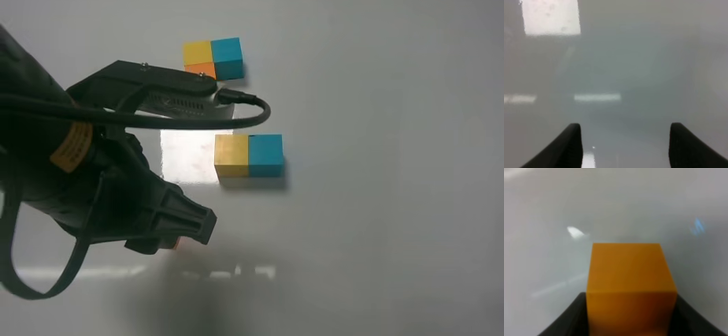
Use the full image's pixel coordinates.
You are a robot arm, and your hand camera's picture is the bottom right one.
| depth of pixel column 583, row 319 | 82 mm |
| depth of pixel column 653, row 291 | 78 mm |
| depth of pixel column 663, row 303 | 81 mm |
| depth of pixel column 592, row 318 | 83 mm |
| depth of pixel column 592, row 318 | 83 mm |
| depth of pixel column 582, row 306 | 83 mm |
